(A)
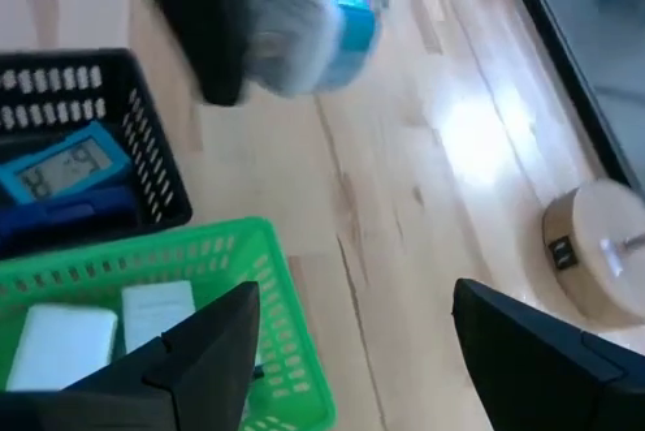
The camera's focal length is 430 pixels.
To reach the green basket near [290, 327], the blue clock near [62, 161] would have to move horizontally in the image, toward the right.
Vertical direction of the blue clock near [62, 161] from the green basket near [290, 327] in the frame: up
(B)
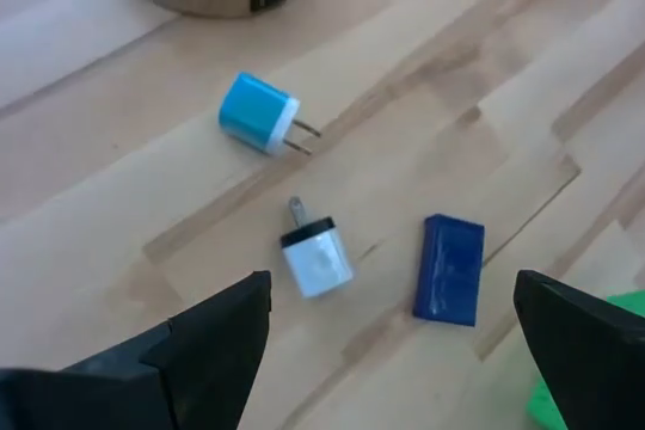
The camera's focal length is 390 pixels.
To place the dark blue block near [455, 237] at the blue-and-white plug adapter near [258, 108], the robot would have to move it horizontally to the left in the image.
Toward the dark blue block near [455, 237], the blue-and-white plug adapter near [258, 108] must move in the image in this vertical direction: down.
